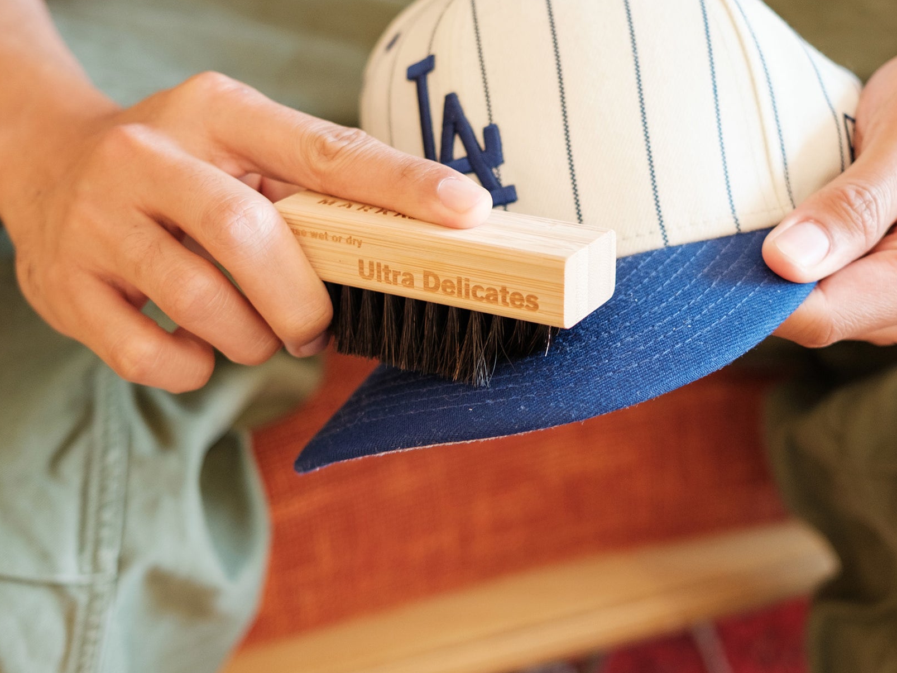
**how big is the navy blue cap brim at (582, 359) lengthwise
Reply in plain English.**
In real life, the navy blue cap brim at (582, 359) is about 0.181 m long.

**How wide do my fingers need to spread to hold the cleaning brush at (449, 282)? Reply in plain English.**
The cleaning brush at (449, 282) is approximately 0.048 m in width.

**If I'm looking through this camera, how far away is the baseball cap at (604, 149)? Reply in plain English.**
Relative to the camera, the baseball cap at (604, 149) sits at a depth of 0.480 m.

